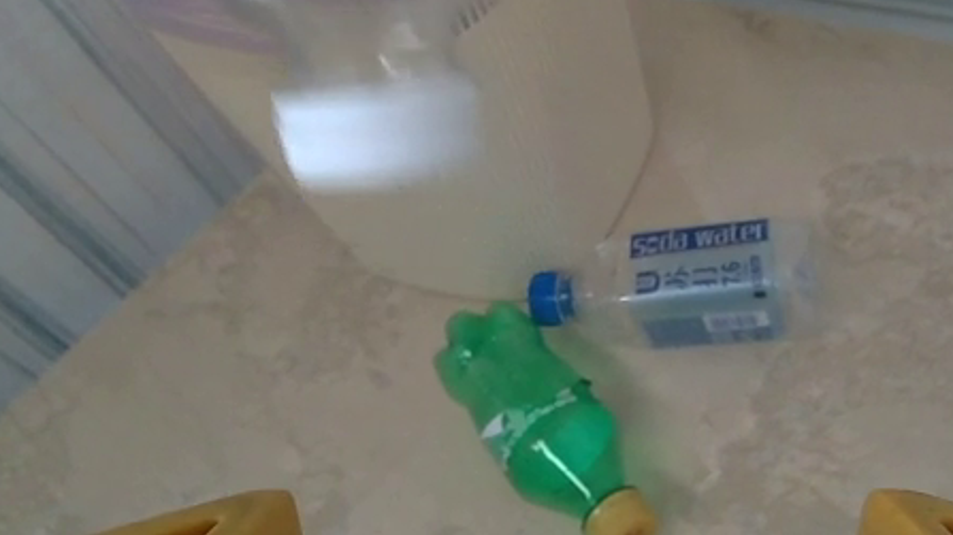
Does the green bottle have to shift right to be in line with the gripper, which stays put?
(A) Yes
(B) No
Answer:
A
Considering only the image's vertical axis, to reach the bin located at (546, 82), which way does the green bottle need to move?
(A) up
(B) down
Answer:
A
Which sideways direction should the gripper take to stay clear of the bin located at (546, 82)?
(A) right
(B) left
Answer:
A
